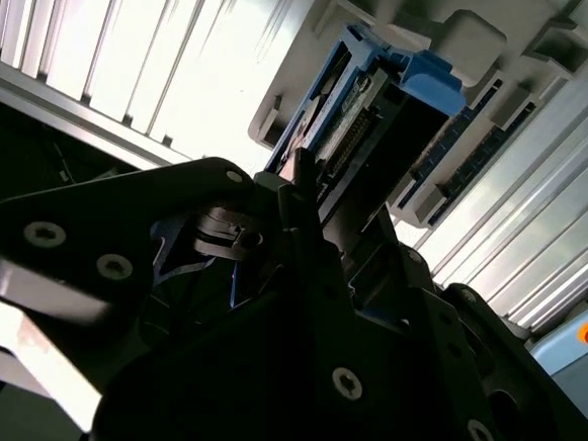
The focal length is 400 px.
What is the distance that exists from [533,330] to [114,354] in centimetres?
54.1

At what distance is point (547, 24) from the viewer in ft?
1.020

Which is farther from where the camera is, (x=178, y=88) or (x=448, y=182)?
(x=448, y=182)

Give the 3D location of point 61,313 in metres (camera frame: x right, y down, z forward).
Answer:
(-0.039, 0.015, 0.067)

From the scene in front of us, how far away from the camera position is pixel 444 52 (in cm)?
20.1

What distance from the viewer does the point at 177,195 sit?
0.095m

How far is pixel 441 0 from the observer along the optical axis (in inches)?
12.15

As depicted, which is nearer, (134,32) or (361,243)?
(361,243)

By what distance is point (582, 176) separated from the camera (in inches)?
15.28

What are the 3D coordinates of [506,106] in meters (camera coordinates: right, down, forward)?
(0.183, -0.098, 0.340)

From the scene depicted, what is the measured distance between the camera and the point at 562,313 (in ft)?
1.541

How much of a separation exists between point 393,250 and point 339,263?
36mm

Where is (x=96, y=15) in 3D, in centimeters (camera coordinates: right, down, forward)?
(-16.3, -16.9, 32.7)

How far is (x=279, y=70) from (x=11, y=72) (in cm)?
23.7

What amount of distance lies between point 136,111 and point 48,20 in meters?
0.096

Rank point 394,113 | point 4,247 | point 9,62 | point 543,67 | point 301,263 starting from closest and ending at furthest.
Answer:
point 4,247
point 301,263
point 394,113
point 543,67
point 9,62

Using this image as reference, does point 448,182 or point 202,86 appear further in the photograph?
point 448,182

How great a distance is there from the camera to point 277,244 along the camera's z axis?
103 millimetres

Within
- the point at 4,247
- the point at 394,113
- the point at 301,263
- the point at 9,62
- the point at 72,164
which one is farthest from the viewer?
the point at 72,164

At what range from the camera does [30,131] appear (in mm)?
1214

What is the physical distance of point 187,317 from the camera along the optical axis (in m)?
1.526

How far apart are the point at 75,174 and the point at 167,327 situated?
689 mm

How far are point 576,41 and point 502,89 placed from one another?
2.31 inches
